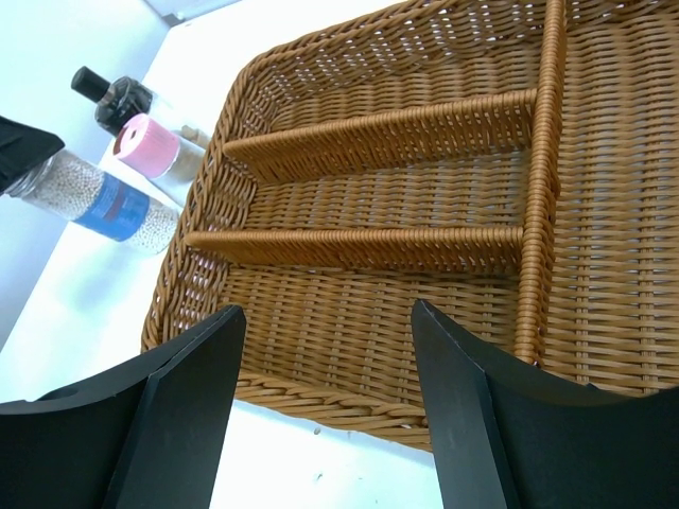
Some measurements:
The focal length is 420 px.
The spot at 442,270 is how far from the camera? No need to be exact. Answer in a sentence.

Looking through the camera, the spot at 442,270 is about 26 cm away.

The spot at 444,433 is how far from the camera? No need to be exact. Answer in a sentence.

Looking through the camera, the spot at 444,433 is about 11 cm away.

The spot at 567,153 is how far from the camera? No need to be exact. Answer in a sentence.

Looking through the camera, the spot at 567,153 is about 25 cm away.

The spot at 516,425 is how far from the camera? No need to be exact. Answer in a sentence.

Looking through the camera, the spot at 516,425 is about 6 cm away.

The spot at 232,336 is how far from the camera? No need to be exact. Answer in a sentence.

Looking through the camera, the spot at 232,336 is about 13 cm away.

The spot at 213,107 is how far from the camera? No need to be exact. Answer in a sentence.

Looking through the camera, the spot at 213,107 is about 52 cm away.

